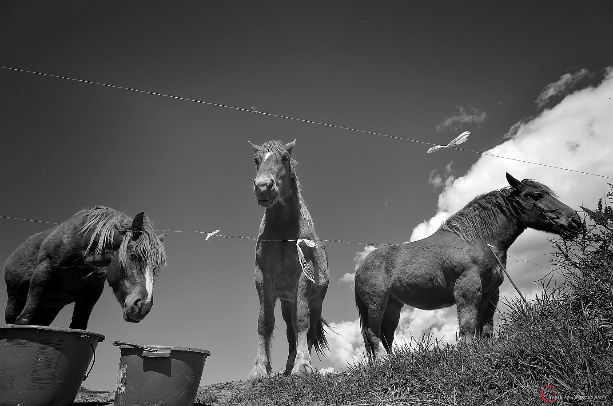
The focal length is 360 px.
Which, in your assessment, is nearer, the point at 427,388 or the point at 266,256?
the point at 427,388

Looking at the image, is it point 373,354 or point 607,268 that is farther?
point 373,354

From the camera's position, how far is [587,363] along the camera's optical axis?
88.4 inches

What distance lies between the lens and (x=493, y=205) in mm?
5754

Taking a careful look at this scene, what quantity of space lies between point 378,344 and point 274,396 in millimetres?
2032

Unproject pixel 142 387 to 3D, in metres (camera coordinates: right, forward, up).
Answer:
(-1.73, 3.86, -1.95)

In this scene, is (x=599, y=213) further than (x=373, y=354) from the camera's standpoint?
No

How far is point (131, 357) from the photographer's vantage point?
4004 mm

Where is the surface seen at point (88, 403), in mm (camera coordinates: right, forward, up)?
(-2940, 4910, -2695)

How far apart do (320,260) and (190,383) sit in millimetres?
2774

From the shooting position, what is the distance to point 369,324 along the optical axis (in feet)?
19.0

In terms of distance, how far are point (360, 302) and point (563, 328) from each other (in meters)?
4.04

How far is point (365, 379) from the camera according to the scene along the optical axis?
3633 millimetres

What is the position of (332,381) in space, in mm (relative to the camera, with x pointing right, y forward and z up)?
(284, 3918, -1921)

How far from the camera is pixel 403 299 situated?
5738mm

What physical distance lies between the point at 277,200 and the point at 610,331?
417 centimetres

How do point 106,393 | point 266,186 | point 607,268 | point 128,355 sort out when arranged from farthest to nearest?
point 106,393
point 266,186
point 128,355
point 607,268

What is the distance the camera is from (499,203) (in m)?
5.70

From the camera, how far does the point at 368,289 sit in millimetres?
5914

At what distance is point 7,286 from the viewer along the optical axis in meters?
5.84

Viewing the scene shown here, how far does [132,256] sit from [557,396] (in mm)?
4814

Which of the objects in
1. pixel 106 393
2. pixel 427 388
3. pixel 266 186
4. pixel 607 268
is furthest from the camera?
pixel 106 393

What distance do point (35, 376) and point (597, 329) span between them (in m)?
5.14
